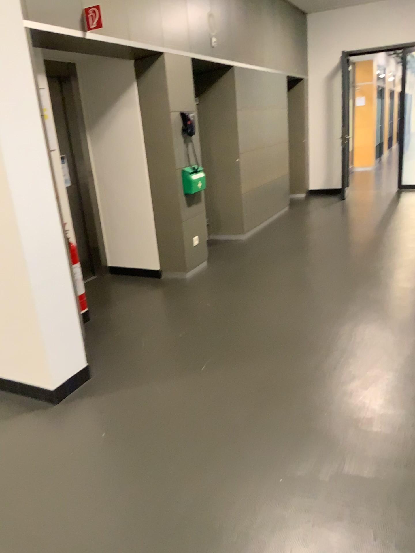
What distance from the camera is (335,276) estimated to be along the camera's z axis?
442 cm

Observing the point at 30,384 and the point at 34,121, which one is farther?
the point at 30,384

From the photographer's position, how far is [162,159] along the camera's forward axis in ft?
14.4

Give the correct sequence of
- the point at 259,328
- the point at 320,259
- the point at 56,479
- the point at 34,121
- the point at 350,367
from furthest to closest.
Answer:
the point at 320,259, the point at 259,328, the point at 350,367, the point at 34,121, the point at 56,479

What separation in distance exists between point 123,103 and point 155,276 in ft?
5.58

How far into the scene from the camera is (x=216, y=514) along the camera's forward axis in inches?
70.7

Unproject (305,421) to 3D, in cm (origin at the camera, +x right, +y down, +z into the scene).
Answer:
(49, 76, 231)

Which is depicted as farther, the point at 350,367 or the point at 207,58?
the point at 207,58

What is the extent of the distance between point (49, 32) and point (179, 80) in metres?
1.67

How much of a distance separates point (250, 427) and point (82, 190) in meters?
3.28

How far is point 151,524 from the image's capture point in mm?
1771

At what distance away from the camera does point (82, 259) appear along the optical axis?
193 inches

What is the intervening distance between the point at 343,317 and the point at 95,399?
193 cm

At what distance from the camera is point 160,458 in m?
2.14

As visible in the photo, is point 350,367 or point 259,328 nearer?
point 350,367

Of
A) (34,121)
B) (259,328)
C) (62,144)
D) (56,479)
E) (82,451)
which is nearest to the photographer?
(56,479)

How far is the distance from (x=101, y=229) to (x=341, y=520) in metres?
3.75

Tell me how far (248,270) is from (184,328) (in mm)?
1456

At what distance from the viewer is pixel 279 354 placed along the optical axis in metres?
3.02

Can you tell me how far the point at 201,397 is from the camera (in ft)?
8.52

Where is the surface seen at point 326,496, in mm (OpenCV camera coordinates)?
(479, 905, 1839)

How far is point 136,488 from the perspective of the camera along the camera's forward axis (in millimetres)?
1965

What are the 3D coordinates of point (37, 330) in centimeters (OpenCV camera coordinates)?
(-93, 33, 253)
